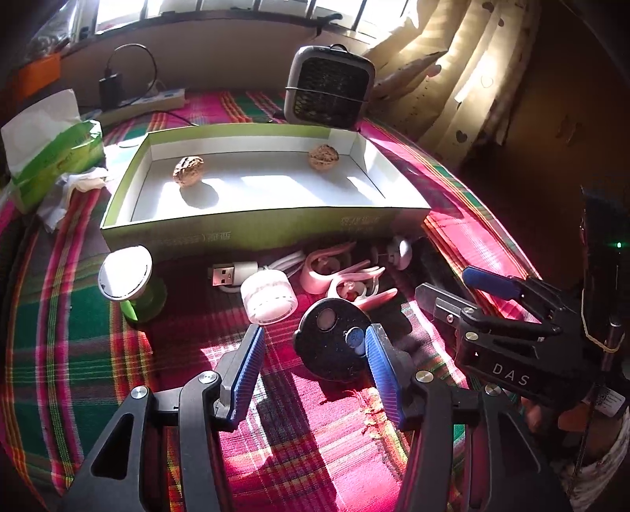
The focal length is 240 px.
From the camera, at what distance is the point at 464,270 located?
193 mm

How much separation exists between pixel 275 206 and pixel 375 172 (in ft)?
0.518

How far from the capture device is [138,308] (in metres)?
0.111

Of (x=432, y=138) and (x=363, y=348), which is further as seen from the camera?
(x=432, y=138)

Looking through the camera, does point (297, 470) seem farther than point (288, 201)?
No

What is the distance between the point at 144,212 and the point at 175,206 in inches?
1.07

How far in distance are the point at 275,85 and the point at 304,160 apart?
1.438 feet

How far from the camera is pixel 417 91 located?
595 mm

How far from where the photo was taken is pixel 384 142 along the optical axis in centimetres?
37.1

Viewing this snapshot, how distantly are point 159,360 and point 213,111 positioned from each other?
0.386m

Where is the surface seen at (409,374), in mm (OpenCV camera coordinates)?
(34, 39, 78)

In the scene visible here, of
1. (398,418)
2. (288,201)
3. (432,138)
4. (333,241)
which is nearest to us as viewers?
(398,418)

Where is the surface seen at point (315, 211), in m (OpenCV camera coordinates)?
(0.000, -0.034, 0.145)

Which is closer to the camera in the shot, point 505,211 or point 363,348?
point 363,348

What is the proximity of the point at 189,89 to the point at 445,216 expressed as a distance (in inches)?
23.67

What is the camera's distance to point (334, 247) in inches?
6.23

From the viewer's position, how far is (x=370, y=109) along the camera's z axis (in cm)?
58.7

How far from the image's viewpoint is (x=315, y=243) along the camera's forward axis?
0.167m

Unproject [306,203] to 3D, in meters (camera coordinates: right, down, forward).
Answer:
(-0.007, -0.055, 0.202)

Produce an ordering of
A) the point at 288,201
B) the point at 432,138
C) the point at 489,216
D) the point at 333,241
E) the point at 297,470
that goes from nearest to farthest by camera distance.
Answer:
the point at 297,470
the point at 333,241
the point at 288,201
the point at 489,216
the point at 432,138

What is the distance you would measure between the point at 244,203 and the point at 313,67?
0.227 meters

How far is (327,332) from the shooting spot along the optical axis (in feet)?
0.380

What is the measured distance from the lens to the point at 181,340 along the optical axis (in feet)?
0.370
